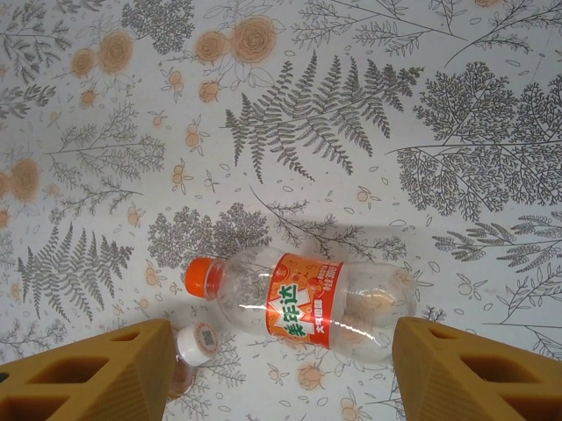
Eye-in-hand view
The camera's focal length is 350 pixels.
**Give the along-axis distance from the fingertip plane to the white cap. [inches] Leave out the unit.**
5

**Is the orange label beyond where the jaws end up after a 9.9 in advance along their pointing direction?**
no

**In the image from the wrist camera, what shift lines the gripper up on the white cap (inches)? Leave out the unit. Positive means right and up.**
(-2, -5)

